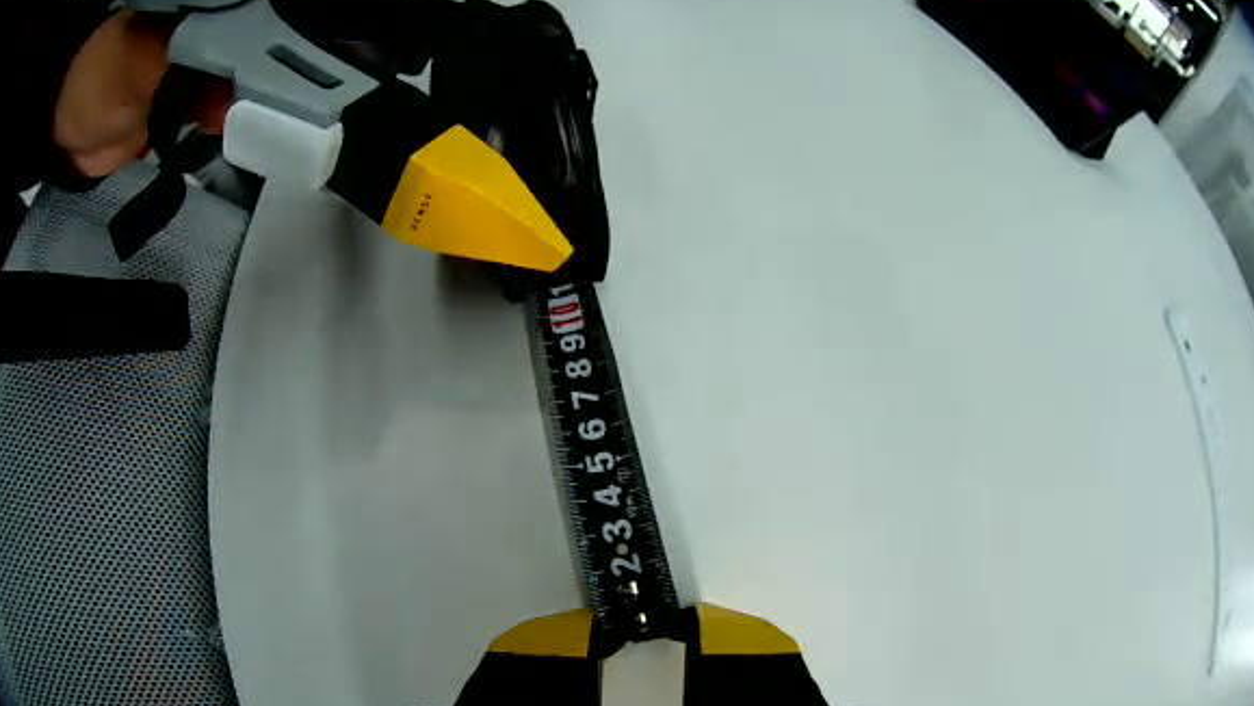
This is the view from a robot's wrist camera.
> How wide must the gripper open to fit around the tape measure at (607,505)? In inches, please. No need to be exact. Tell me briefly.
The width of the tape measure at (607,505) is 1 inch.
